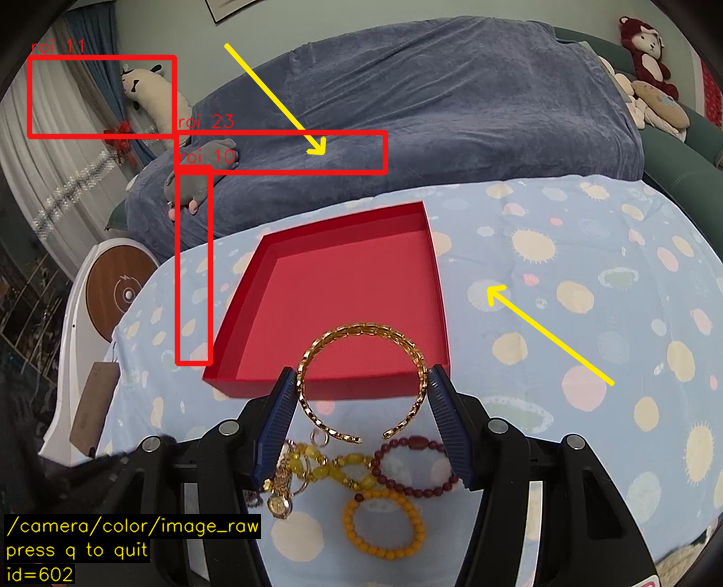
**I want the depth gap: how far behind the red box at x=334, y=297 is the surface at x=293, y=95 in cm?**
About 69.2 cm.

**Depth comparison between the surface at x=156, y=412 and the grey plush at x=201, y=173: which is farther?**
The grey plush at x=201, y=173.

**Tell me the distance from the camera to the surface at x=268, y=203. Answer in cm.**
About 90.6 cm.

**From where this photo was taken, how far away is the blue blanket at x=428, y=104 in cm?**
About 88.5 cm.

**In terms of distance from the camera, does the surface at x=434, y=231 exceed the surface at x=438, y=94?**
No.

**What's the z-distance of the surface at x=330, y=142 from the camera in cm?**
About 94.3 cm.

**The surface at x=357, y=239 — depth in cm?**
About 39.7 cm.

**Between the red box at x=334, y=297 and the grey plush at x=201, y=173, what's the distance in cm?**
About 108.2 cm.

